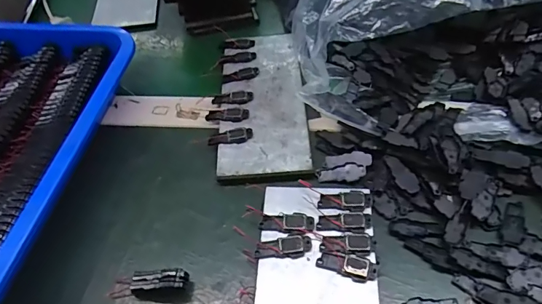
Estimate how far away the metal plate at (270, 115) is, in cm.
39.9
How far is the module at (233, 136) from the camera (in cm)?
36.8
